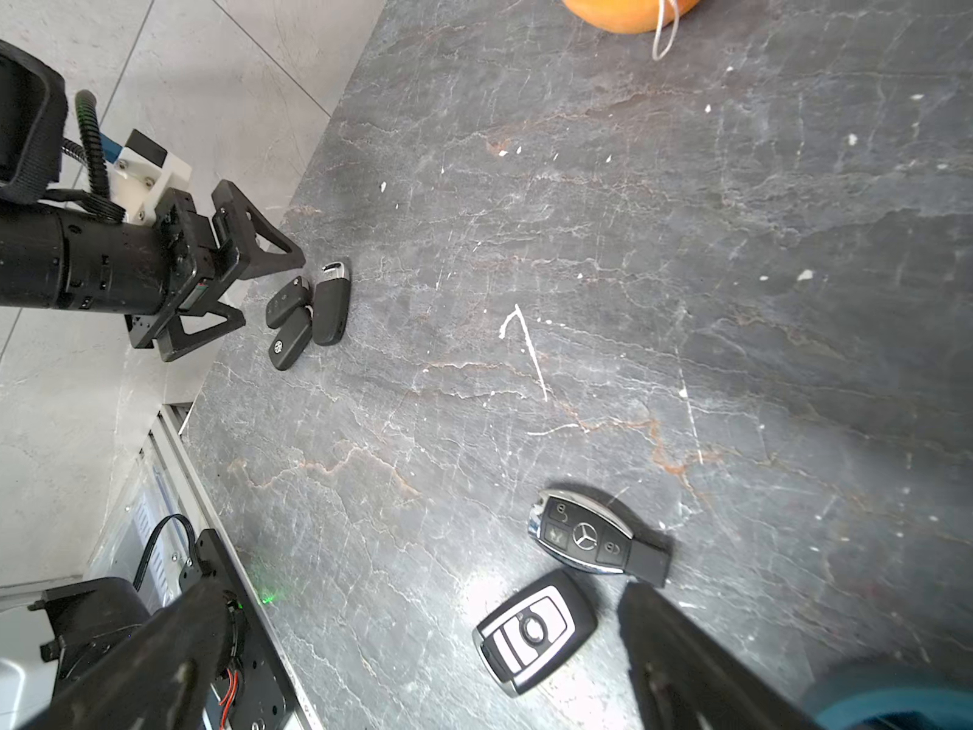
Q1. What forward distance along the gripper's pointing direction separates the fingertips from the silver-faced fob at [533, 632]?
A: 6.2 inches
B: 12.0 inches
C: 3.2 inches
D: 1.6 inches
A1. C

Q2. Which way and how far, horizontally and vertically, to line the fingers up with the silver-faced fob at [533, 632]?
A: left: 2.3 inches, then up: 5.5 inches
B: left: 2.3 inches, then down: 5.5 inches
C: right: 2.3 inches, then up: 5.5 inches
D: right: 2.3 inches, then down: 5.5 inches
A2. D

